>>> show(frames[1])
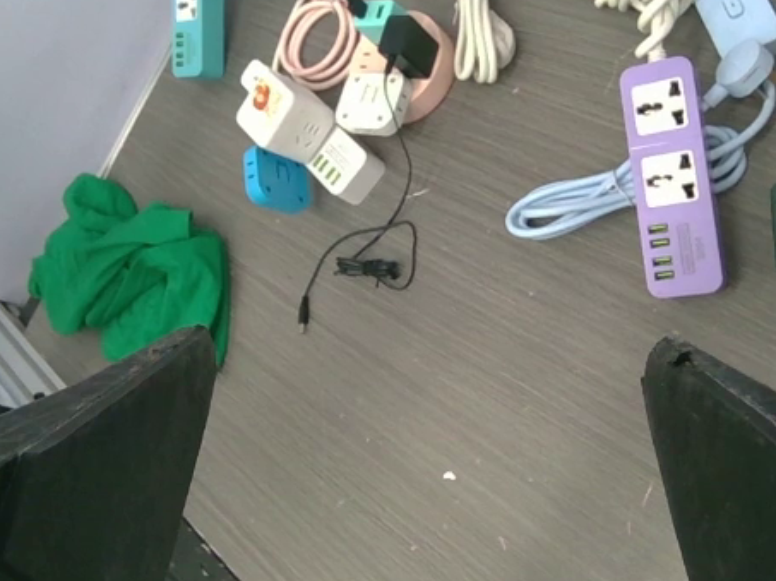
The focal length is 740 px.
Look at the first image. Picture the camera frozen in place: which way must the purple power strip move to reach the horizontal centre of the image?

Left

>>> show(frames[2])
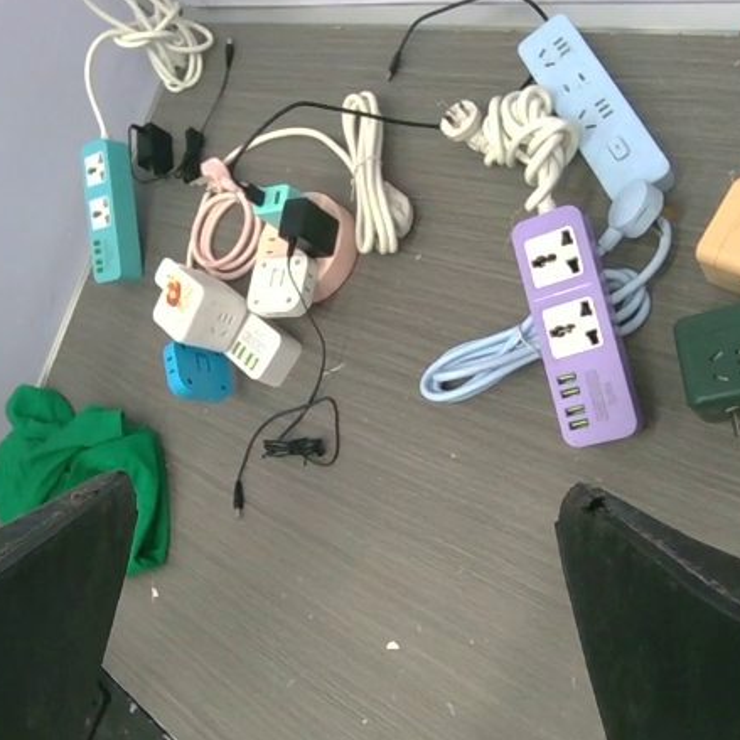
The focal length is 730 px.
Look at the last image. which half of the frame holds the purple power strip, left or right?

Right

